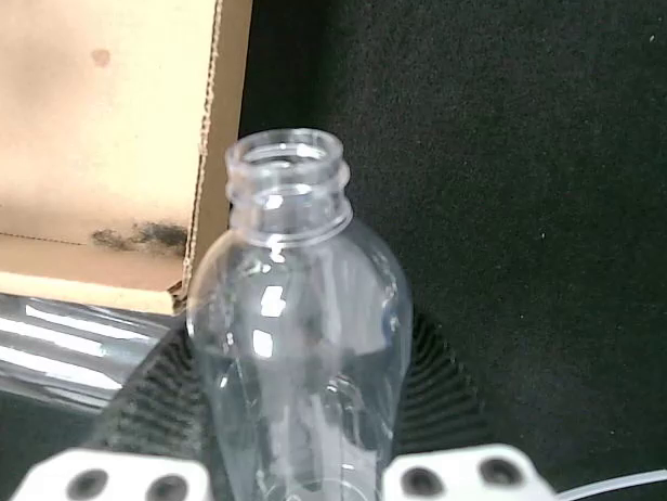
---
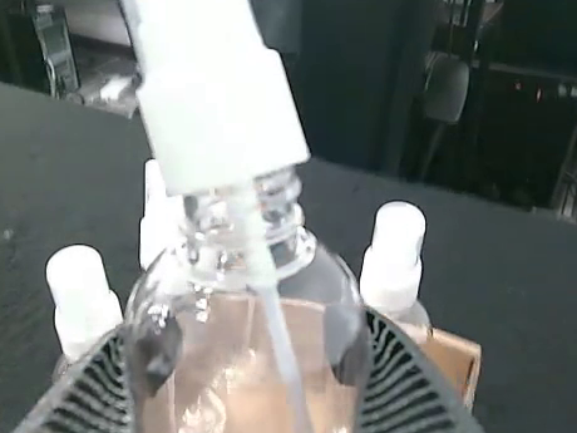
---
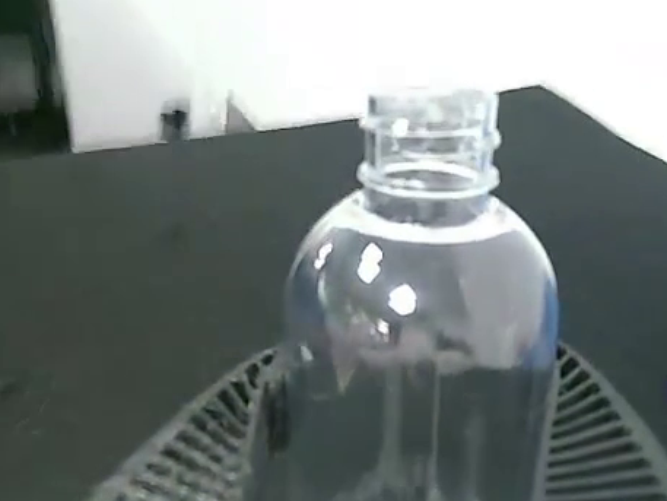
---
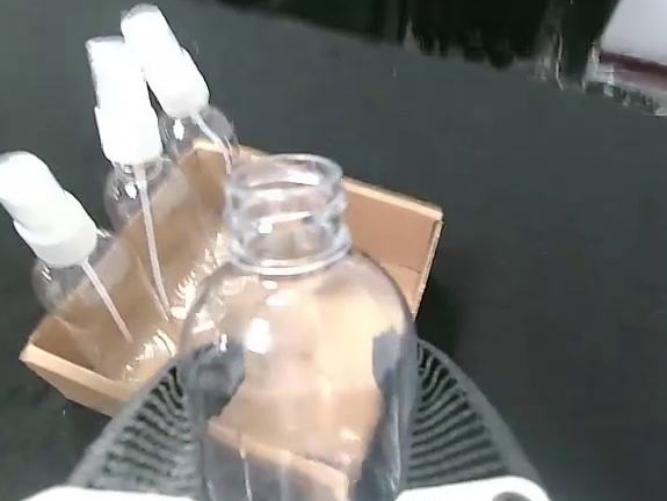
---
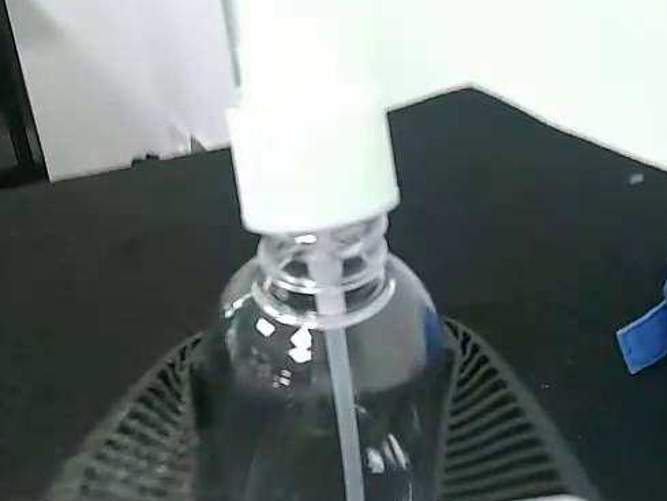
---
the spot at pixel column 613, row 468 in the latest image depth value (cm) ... 20.0
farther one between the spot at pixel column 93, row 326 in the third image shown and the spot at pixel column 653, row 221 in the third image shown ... spot at pixel column 653, row 221 in the third image shown
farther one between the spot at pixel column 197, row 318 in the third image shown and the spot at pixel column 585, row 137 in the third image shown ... spot at pixel column 585, row 137 in the third image shown
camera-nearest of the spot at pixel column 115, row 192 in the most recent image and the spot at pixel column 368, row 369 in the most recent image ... spot at pixel column 368, row 369 in the most recent image
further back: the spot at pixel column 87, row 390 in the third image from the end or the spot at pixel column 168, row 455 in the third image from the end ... spot at pixel column 87, row 390 in the third image from the end
